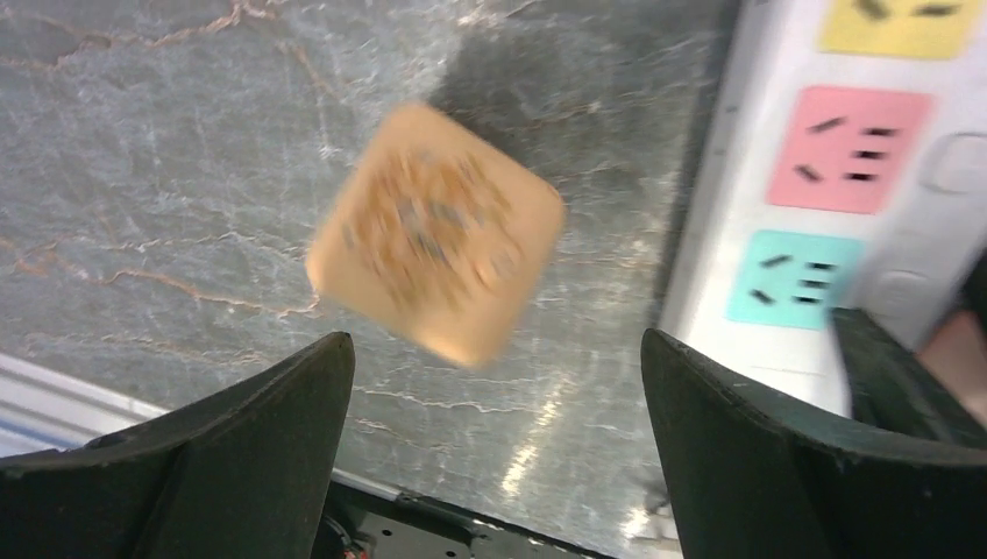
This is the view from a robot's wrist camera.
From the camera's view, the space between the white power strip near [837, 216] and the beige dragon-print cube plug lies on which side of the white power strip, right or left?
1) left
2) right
1
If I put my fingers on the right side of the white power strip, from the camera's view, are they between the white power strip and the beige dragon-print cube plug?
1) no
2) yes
1
